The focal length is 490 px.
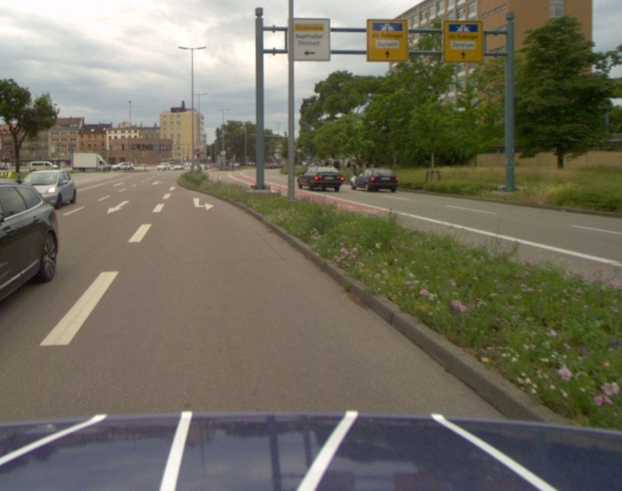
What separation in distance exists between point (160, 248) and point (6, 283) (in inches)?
191

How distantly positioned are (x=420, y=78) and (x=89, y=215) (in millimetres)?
44837

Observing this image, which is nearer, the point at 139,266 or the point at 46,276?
the point at 46,276

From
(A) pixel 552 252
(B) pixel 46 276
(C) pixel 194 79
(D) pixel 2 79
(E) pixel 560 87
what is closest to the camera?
(B) pixel 46 276

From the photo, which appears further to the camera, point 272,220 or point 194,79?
point 194,79

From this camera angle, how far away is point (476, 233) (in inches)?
500

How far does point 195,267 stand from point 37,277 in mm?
2585

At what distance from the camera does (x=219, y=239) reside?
10.6 metres

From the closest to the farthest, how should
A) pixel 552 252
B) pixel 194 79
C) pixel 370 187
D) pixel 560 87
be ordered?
pixel 552 252
pixel 370 187
pixel 560 87
pixel 194 79

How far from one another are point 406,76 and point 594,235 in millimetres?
40443

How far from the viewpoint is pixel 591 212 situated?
1855cm

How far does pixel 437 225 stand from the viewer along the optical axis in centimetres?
1385

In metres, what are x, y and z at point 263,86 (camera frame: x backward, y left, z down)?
(-19.11, 2.01, -6.36)

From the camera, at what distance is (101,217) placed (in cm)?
1469

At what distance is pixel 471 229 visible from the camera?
1351 centimetres

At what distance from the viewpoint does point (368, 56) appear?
66.3 ft

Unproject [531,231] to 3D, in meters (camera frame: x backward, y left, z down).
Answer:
(-13.52, -4.97, -0.44)

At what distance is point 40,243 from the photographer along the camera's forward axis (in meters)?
5.68

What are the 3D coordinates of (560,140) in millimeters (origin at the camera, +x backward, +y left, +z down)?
(-36660, -15580, -7159)

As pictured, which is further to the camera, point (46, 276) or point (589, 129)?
point (589, 129)

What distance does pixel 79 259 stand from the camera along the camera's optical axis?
8335 millimetres

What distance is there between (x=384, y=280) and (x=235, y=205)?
39.5 feet

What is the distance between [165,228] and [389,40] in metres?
13.1
